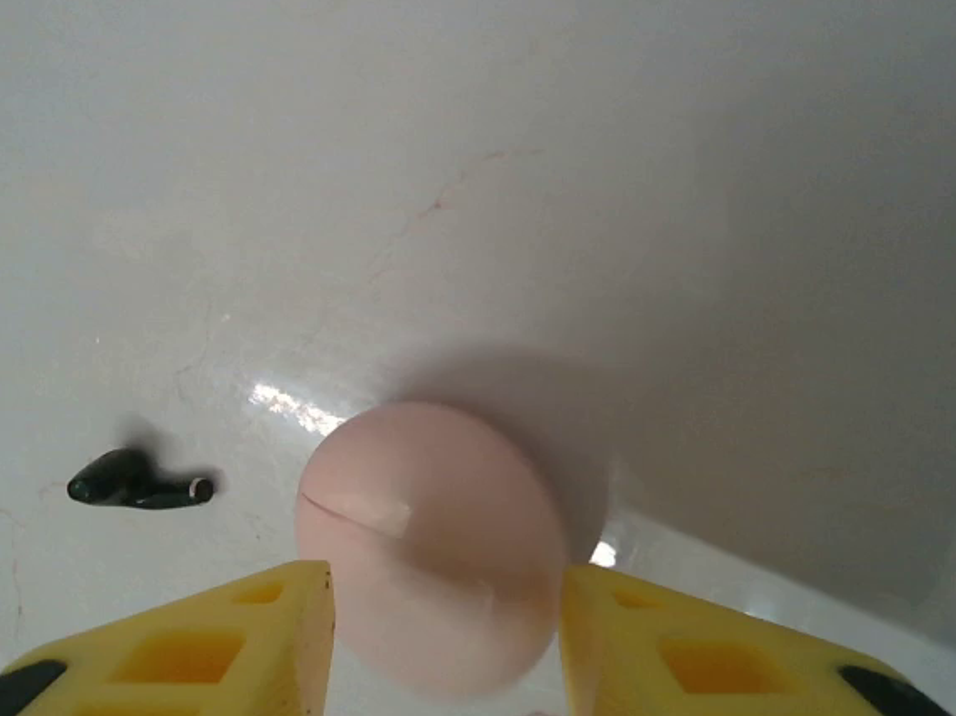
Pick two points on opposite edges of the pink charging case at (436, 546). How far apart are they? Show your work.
Real size ≈ 4.8 cm
Endpoints: (368, 410), (506, 686)
Size in the image = √((506 - 368)² + (686 - 410)²) = 309 px
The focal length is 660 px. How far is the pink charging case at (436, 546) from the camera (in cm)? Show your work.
Distance from the camera = focal length · real size / size in the image = 660 · 4.8 / 309 = 10.3 cm
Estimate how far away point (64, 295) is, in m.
0.155
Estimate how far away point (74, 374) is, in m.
0.161
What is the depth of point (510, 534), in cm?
9.6
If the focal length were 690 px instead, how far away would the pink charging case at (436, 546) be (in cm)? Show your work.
Distance from the camera = focal length · real size / size in the image = 690 · 4.8 / 309 = 10.7 cm
